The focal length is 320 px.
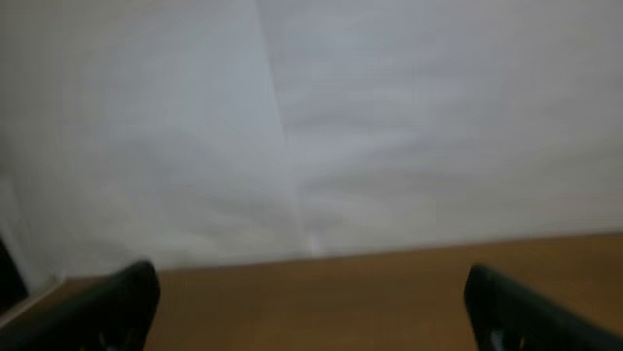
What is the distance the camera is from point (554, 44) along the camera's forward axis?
51.2 cm

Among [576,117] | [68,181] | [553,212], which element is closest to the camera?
[576,117]

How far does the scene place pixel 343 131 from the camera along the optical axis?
639 millimetres

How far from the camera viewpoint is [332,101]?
0.627 meters

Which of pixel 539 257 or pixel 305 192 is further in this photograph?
pixel 305 192

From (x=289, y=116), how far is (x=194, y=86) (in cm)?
22.3

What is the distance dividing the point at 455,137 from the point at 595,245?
0.294 m

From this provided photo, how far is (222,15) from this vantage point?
2.058 feet

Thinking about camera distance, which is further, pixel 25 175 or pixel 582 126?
pixel 25 175

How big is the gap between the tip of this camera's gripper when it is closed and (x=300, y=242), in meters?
0.654

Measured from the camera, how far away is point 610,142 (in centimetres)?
53.5

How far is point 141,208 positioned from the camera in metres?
0.827

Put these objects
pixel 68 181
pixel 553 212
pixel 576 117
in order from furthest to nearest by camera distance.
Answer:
pixel 68 181
pixel 553 212
pixel 576 117

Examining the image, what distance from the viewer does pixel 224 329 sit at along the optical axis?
0.556 meters

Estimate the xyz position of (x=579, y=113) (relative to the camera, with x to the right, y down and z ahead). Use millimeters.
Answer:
(454, -110, 532)

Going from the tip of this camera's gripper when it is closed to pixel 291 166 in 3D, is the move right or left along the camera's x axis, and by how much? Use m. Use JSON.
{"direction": "left", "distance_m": 0.040}

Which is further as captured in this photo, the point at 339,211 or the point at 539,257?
the point at 339,211

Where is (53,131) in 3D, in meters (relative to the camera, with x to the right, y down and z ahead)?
(-0.667, -0.124, 0.820)

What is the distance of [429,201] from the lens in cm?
64.0

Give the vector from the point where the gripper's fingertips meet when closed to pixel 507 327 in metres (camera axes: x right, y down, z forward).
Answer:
(0.049, 0.007, -0.020)

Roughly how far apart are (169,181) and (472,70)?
69.4 cm

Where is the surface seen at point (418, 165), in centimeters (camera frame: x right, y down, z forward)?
(21.1, -2.7, 62.3)

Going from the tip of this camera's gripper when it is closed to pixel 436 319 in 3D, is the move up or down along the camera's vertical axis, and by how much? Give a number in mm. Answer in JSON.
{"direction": "down", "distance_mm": 176}

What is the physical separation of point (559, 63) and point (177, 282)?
884 mm

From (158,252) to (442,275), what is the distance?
710 millimetres

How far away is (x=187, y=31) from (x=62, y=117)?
426 millimetres

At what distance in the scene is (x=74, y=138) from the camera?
0.812 meters
